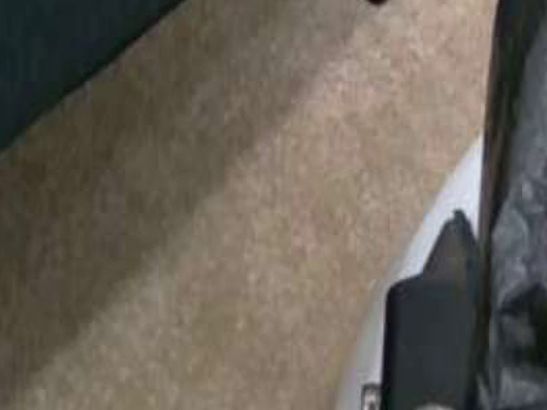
front-most of the spot at (54,50), the spot at (117,256) = the spot at (54,50)
viewer distance to the spot at (361,3) = 58.9 cm
depth order the spot at (139,74) vs the spot at (31,310) - farther = the spot at (139,74)
